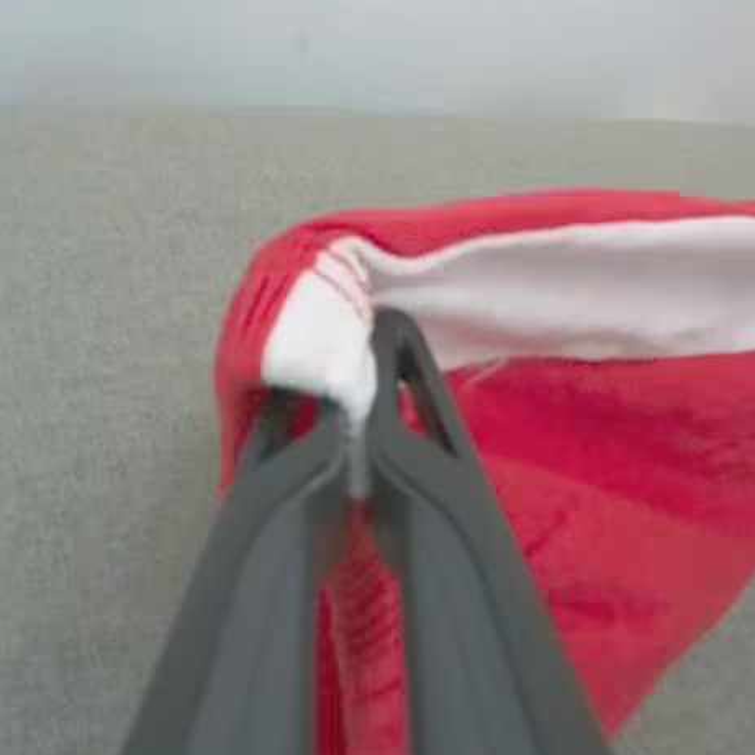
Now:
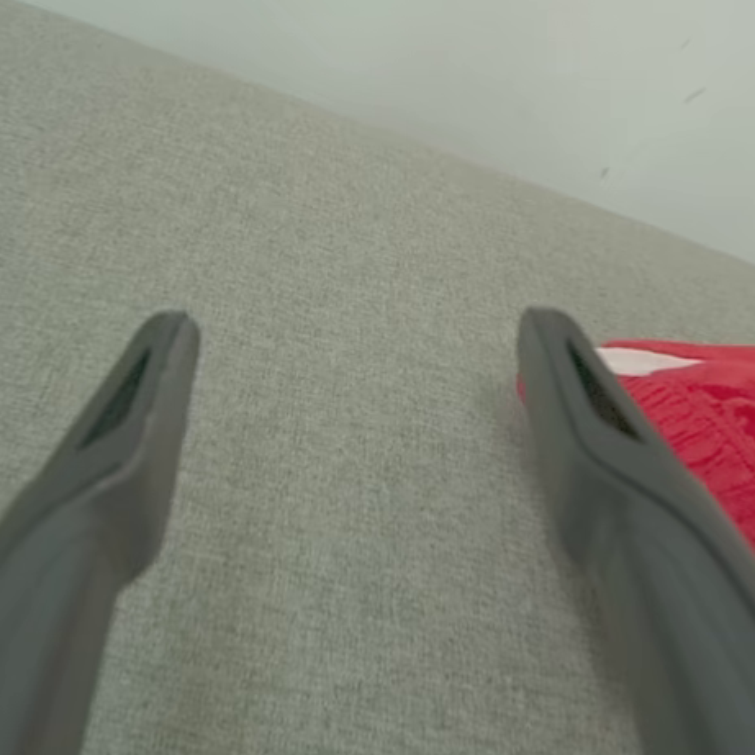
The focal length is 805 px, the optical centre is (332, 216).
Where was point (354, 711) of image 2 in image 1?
out of view
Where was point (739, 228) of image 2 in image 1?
[446, 54]
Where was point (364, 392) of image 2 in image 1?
[27, 440]
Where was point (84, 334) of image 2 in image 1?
out of view
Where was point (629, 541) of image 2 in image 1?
on the gripper
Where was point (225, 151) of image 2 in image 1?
out of view
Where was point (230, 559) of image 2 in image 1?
out of view
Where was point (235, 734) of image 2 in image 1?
out of view
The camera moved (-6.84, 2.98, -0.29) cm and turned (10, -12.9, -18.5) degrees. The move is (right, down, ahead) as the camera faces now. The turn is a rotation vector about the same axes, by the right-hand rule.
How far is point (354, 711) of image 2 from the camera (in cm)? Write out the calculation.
Match in image 1: out of view, so can't triangulate
Depth by eye ≈ 17.3 cm
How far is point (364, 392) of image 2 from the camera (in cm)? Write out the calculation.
Match in image 1: (27, 440)
Lens distortion: small
Without the rotation = (27, 440) rotated by (-10, 12.9, 18.5) degrees = (132, 496)
Parallax in x = 132 − 364 = -232 px
Pixels from centre = 132 − 332 = -200 px
Depth = (focal length × move right − pixels from centre × move ahead) / parallax = (805 × (-6.84) − (-200) × (-0.29)) / (-232) = (-5506.2 − 58) / (-232) = -5564.2 / (-232) = 24.0 cm
